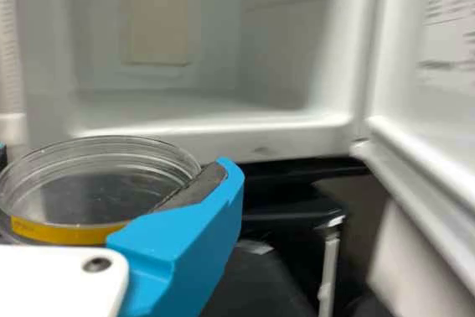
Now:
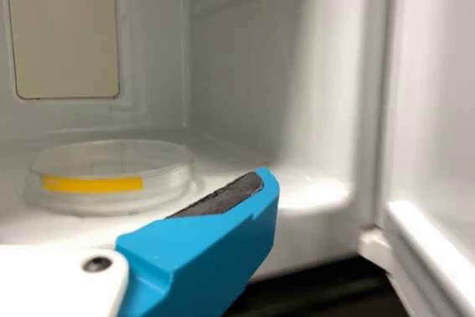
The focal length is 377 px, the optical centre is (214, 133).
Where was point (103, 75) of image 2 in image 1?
[188, 49]
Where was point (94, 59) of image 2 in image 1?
[183, 37]
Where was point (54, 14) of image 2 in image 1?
[160, 4]
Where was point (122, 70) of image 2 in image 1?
[201, 46]
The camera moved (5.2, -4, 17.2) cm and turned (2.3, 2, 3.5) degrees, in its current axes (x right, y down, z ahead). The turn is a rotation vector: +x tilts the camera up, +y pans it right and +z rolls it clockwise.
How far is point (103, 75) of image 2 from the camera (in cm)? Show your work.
Same point in image 1: (188, 49)
Lens distortion: small
Without the rotation = (188, 49) rotated by (-2.3, -2, -3.5) degrees = (170, 67)
Disparity in x = 170 - 103 = 67 px
Pixels from centre = 170 - 214 = -44 px
Depth = (focal length * move right - pixels from centre * move ahead) / disparity = (377 * 5.2 - (-44) * 17.2) / 67 = (1960.4 - (-756.8)) / 67 = 2717.2 / 67 = 40.6 cm
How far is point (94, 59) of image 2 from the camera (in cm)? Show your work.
Same point in image 1: (183, 37)
Lens distortion: small
Without the rotation = (183, 37) rotated by (-2.3, -2, -3.5) degrees = (165, 55)
Disparity in x = 165 - 94 = 71 px
Pixels from centre = 165 - 214 = -49 px
Depth = (focal length * move right - pixels from centre * move ahead) / disparity = (377 * 5.2 - (-49) * 17.2) / 71 = (1960.4 - (-842.8)) / 71 = 2803.2 / 71 = 39.5 cm
